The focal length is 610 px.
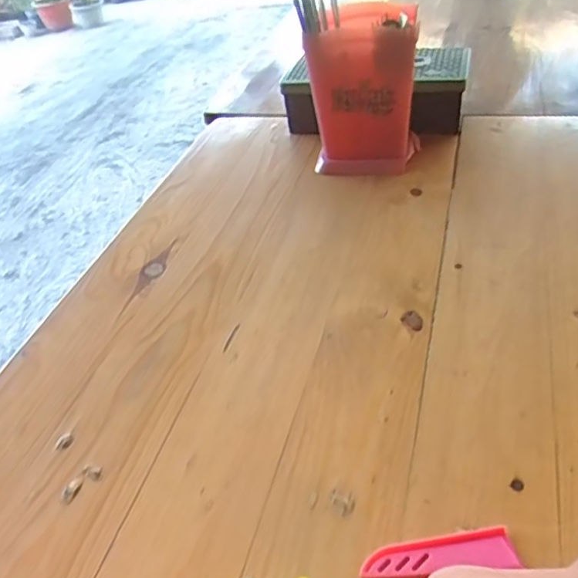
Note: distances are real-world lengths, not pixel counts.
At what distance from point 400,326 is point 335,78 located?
0.989ft

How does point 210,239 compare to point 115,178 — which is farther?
point 115,178

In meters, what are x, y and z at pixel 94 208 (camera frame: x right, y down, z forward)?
(-0.777, -0.321, 2.438)

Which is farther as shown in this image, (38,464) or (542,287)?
(542,287)

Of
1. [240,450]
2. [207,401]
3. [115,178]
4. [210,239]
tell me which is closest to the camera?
[240,450]

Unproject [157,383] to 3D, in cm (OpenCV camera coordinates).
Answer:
(-10.8, 7.7, 50.2)

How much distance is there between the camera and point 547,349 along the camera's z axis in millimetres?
472

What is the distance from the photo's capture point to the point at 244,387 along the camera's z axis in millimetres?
487

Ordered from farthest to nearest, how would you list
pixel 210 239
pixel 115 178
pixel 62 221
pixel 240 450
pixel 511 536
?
pixel 115 178 → pixel 62 221 → pixel 210 239 → pixel 240 450 → pixel 511 536

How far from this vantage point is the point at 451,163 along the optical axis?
2.351ft

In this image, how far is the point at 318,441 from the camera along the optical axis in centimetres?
43.3

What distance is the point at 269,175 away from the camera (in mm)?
741

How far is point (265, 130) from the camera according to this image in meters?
0.911

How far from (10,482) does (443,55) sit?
70.0 centimetres

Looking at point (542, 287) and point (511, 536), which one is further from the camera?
point (542, 287)

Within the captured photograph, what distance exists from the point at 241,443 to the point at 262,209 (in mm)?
312

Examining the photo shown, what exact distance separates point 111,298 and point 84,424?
160 mm

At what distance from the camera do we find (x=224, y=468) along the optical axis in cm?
42.5

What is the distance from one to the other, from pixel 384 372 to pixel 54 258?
1885mm

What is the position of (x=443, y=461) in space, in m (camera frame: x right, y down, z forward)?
(0.103, 0.115, 0.410)

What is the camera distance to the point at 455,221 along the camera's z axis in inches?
24.95

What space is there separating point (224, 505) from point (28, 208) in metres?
2.495

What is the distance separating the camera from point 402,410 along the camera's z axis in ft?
1.459
